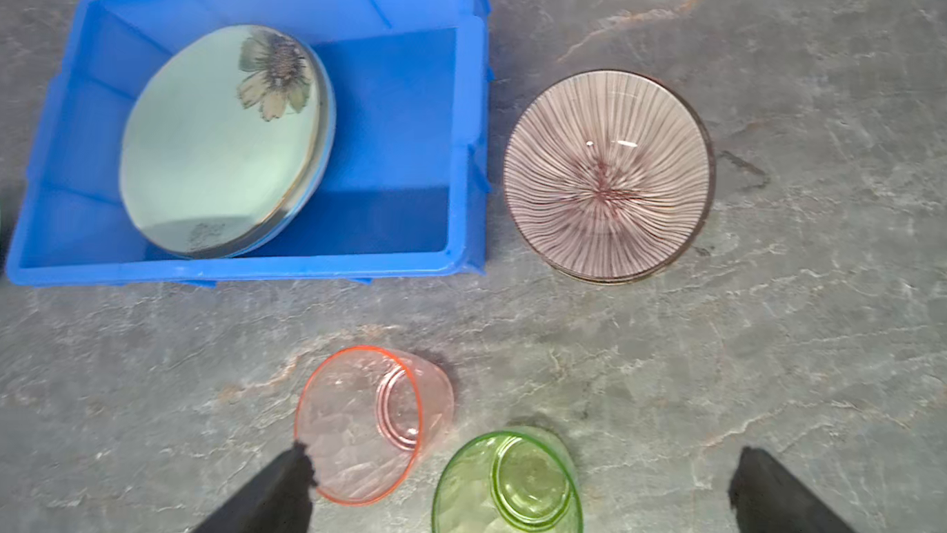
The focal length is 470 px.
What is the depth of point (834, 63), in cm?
36.7
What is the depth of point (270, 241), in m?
0.417
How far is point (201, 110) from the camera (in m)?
0.427
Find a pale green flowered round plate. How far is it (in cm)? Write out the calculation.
Location: (212, 149)
Endpoints: (160, 247), (294, 38)
Apparent size = sqrt((294 - 160)**2 + (247 - 38)**2) = 248 px
Real size ~ 19.9 cm
Distance = focal length * real size / apparent size = 470 * 19.9 / 248 = 37.7 cm
